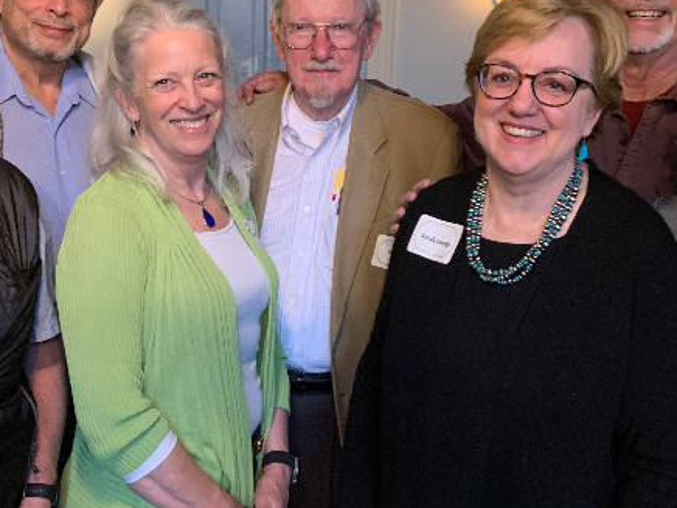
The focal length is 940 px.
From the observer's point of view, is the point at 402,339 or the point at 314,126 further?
the point at 314,126

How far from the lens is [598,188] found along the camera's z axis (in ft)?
5.04

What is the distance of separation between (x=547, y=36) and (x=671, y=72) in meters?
0.89

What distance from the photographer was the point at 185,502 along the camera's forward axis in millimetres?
1590

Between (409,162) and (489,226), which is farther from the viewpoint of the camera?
(409,162)

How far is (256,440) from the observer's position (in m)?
1.85

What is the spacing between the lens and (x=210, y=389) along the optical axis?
1641 mm

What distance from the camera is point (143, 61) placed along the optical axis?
5.58 feet

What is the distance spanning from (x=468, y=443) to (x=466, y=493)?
81 mm

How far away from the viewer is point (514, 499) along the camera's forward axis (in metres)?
1.46

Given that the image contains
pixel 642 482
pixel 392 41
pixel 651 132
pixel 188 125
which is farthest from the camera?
pixel 392 41

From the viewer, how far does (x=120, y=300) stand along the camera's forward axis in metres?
1.51

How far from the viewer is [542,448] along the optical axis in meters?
1.44

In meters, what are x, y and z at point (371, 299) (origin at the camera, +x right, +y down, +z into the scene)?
(0.07, 0.10, 2.10)

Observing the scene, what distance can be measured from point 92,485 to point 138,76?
74 centimetres

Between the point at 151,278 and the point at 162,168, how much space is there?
247mm

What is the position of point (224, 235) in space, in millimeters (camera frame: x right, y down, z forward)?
(-214, -35, 1756)

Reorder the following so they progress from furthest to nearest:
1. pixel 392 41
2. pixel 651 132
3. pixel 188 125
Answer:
pixel 392 41 > pixel 651 132 > pixel 188 125

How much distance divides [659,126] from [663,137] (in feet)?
0.10

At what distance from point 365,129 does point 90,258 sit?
88cm

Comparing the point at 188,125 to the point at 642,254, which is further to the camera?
the point at 188,125

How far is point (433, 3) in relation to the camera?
5.22 metres

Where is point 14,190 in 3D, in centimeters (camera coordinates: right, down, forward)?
(-55, -11, 157)
